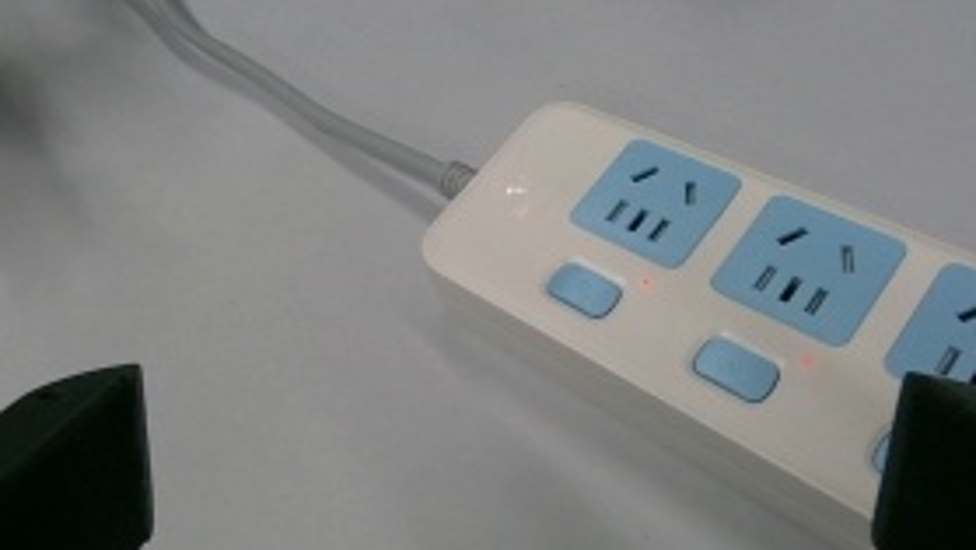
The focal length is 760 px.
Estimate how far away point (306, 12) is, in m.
0.337
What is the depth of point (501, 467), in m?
0.207
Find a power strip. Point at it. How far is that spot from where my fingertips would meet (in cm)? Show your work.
Where the fingertips would meet: pixel (492, 377), depth ≈ 11.2 cm
Power strip: pixel (729, 306), depth ≈ 18.3 cm
Ahead = object depth − fingertip depth = 18.3 − 11.2 = 7.1 cm
Right of the fingertips ≈ 6.3 cm
Down from the fingertips ≈ -1.3 cm
Total distance = √(ahead² + right² + down²) = √(7.1² + 6.3² + (-1.3)²) = 9.6 cm
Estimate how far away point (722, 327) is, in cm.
18.1
